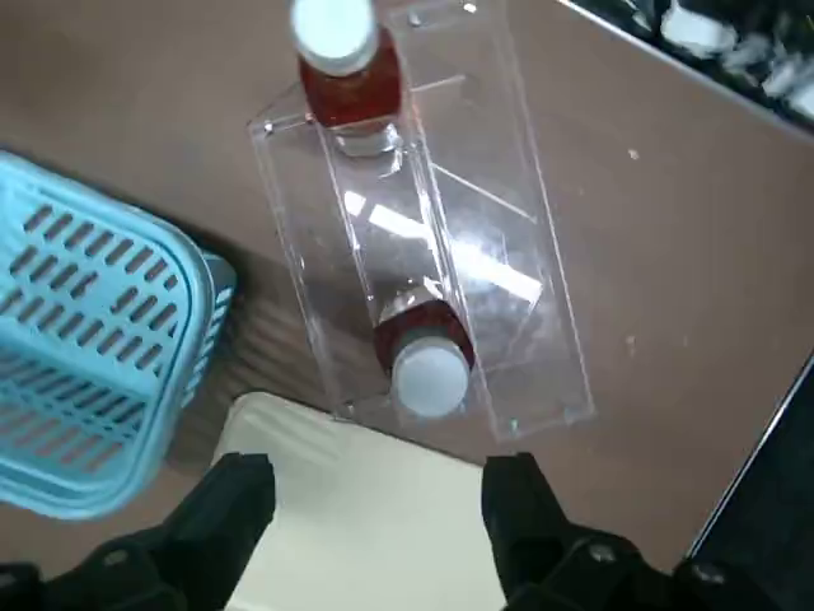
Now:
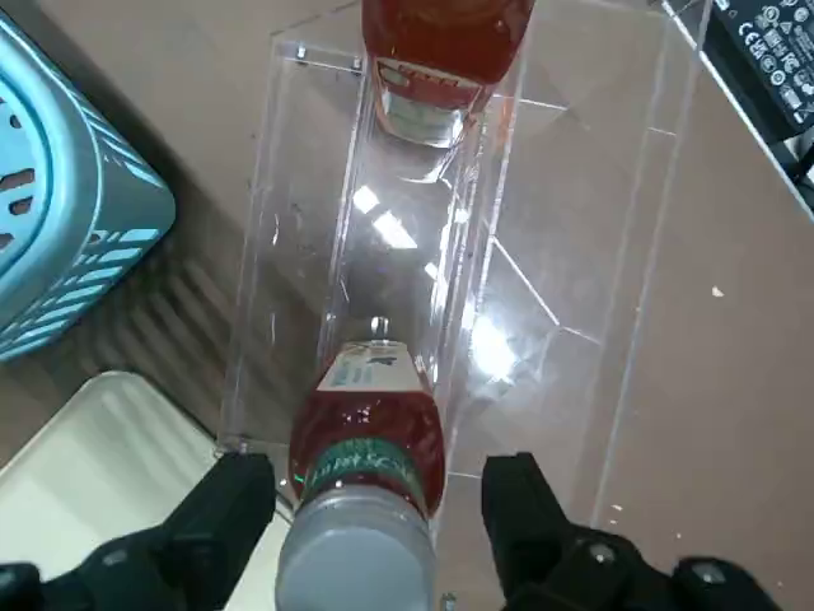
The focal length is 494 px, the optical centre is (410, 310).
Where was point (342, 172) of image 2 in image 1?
[334, 195]
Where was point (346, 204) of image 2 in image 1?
[345, 214]
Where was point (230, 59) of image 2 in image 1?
[224, 153]
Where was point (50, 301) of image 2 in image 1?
[195, 361]
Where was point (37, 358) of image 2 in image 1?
[189, 410]
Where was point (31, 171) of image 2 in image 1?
[174, 276]
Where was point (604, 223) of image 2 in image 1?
[528, 143]
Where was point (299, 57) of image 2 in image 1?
[268, 131]
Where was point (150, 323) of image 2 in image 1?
[252, 354]
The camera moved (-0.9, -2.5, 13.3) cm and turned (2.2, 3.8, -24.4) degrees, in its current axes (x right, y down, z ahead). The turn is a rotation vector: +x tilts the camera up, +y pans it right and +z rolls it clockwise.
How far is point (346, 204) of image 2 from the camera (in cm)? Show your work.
In image 1: (345, 214)
Lens distortion: small
Corrected for the turn = (345, 214) rotated by (-2.2, -3.8, 24.4) degrees = (355, 207)
Parallax in x = 355 − 346 = 9 px, too small to triangulate
Depth by eye ≈ 37.9 cm
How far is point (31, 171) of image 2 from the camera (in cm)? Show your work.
In image 1: (174, 276)
Lens distortion: small
Corrected for the turn = (174, 276) rotated by (-2.2, -3.8, 24.4) degrees = (167, 190)
Parallax in x = 167 − 31 = 136 px
Pixels from centre = 167 − 410 = -243 px
Depth = (focal length × move right − pixels from centre × move ahead) / parallax = (494 × (-0.9) − (-243) × 13.3) / 136 = (-444.6 − (-3231.9)) / 136 = 2787.3 / 136 = 20.5 cm
